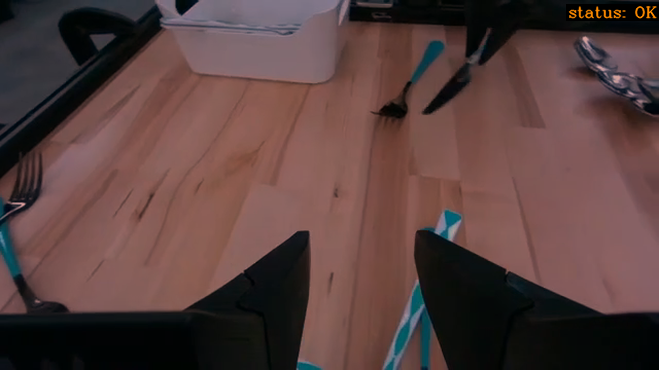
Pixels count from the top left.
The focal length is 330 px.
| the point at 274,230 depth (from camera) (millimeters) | 255 |
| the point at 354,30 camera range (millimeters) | 461 |
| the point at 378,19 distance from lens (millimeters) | 474 |
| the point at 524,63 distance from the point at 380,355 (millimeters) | 378 |
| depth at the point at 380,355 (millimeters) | 197 |
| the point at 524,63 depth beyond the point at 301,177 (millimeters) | 106 |
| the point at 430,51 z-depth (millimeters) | 419 |
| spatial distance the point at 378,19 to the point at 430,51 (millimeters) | 107 |
